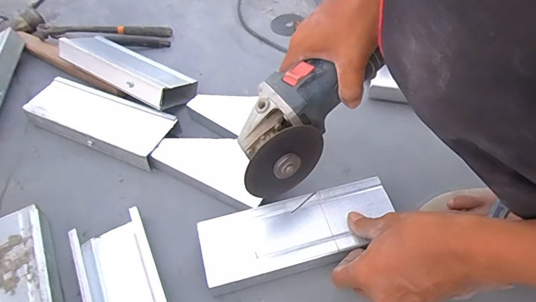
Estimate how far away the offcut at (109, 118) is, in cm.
57.0
